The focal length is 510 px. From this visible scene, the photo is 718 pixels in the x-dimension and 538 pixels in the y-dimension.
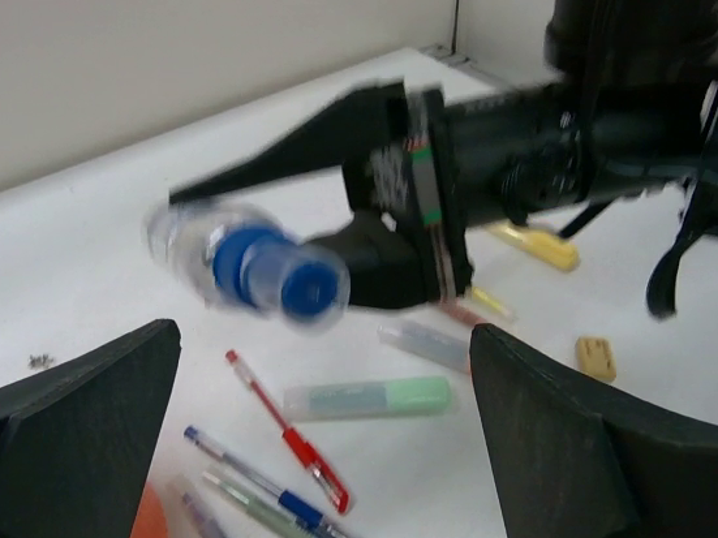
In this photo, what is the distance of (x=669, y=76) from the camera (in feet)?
0.600

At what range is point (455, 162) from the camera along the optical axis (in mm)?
184

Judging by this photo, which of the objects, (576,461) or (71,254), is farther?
(71,254)

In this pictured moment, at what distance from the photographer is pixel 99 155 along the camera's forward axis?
23.33 inches

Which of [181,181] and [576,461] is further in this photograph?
[181,181]

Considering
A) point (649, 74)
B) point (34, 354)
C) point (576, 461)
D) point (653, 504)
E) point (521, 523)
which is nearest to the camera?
point (653, 504)

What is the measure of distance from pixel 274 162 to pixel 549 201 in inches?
4.49

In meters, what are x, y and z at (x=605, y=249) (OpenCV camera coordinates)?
(0.227, -0.018, 0.475)

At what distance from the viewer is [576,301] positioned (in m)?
0.432

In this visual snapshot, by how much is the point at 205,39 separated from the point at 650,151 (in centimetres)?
54.0

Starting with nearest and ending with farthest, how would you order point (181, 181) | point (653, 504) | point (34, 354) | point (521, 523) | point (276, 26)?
point (653, 504)
point (521, 523)
point (34, 354)
point (181, 181)
point (276, 26)

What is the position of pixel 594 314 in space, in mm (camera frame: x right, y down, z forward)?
(193, 37, 422)

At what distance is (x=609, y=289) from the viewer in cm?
44.2

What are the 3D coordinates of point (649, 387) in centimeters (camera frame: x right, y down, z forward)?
(21.2, 8.7, 37.6)

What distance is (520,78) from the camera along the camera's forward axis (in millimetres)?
790

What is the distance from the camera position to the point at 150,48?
1.836 feet

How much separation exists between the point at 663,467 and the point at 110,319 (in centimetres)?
43.4

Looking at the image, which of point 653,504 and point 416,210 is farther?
point 416,210

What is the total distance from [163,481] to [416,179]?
26.9 centimetres

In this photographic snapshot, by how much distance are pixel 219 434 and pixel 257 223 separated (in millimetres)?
258

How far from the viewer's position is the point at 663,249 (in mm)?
475

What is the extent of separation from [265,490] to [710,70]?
1.026 ft

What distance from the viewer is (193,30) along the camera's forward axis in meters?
0.578
